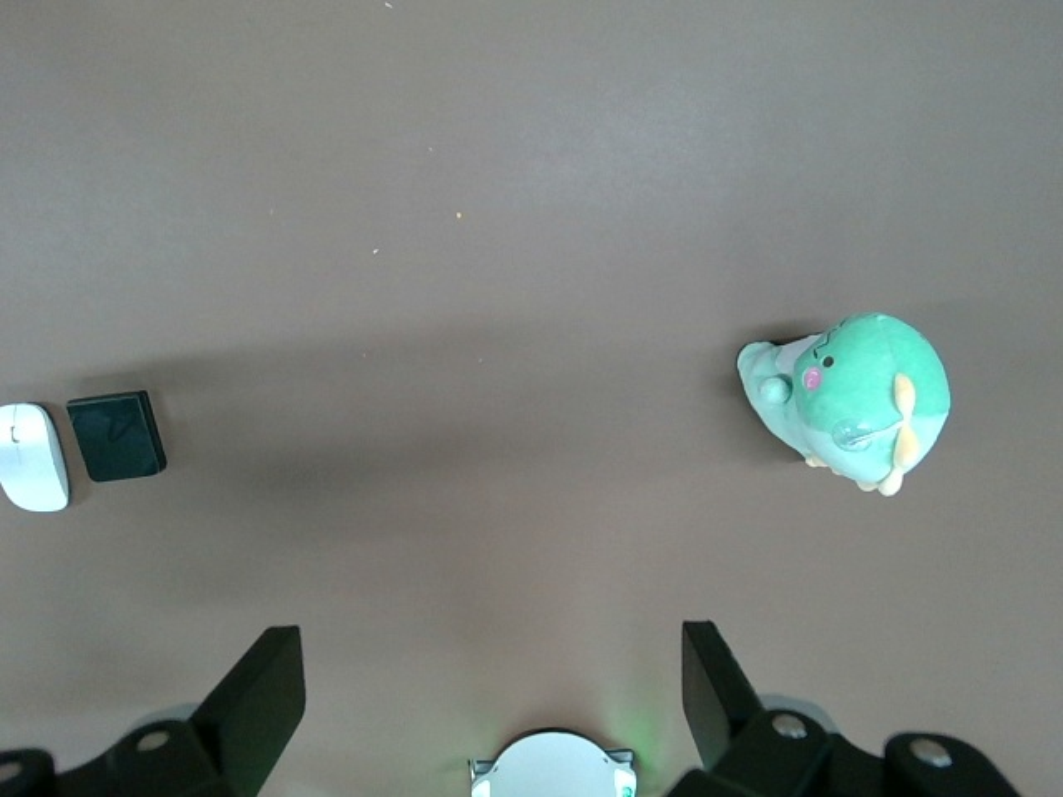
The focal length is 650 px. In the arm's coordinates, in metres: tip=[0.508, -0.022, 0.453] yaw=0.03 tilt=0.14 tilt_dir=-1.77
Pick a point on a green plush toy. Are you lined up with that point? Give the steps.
Green plush toy: at (854, 394)
Spot straight below the gripper: (534, 343)
Offset right in the picture ≈ 0.226 m
Offset up in the picture ≈ -0.010 m
Picture right, in the arm's axes = (cos(yaw), sin(yaw)) = (cos(0.03), sin(0.03)) = (1.000, 0.030)
Picture up, in the arm's axes = (-sin(yaw), cos(yaw)) = (-0.030, 1.000)
Move = offset right × picture right + offset up × picture up = 0.226 × (1.000, 0.030) + (-0.010) × (-0.030, 1.000) = (0.226, -0.003) m
Goal = tip + move = (0.508, -0.022) + (0.226, -0.003) = (0.734, -0.025) m
Distance to move = √(0.226² + (-0.003)²) = 0.226 m
Lined up (within 0.02 m)? 0.226 ≥ 0.02, so no
